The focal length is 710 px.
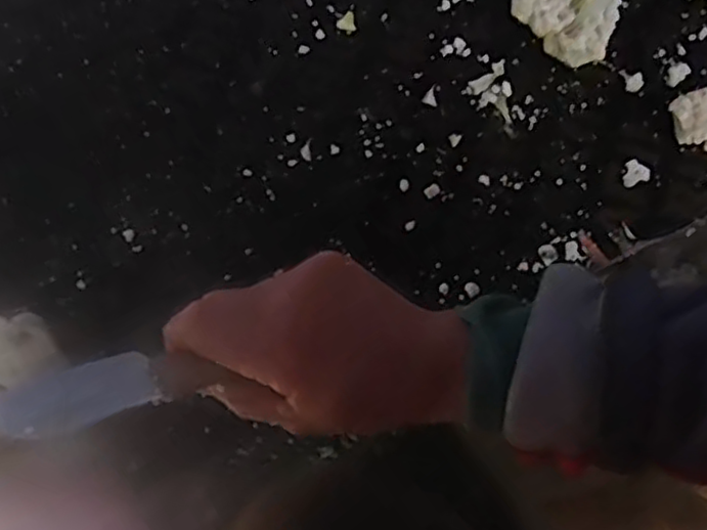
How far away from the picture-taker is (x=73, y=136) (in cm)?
54.0

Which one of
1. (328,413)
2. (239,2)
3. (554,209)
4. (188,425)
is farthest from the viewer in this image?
(239,2)

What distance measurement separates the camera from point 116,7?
1.842 feet

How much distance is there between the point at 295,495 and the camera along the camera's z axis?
38.5 cm

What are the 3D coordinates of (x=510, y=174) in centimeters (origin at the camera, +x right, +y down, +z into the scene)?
(11.5, -6.6, 51.5)

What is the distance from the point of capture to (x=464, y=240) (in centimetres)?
50.6

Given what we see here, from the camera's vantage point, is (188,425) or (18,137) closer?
(188,425)

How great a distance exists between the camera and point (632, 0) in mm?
542

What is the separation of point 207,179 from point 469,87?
205mm

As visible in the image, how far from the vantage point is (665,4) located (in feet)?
1.763

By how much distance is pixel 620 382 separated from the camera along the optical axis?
0.976 ft

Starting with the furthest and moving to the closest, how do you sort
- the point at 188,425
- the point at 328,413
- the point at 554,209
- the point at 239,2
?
1. the point at 239,2
2. the point at 554,209
3. the point at 188,425
4. the point at 328,413

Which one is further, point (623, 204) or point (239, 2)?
point (239, 2)

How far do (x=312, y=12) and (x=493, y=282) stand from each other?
9.85 inches

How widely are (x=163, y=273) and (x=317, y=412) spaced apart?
23.6cm

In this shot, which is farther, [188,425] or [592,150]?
[592,150]

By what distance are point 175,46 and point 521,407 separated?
1.279 feet

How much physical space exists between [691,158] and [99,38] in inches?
17.87

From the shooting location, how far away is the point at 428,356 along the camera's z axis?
0.316 m

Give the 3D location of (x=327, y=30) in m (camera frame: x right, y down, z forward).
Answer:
(-0.019, -0.179, 0.550)

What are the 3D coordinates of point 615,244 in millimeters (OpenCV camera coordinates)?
(190, -15, 503)

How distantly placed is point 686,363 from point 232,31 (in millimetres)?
414

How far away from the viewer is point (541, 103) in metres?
0.529
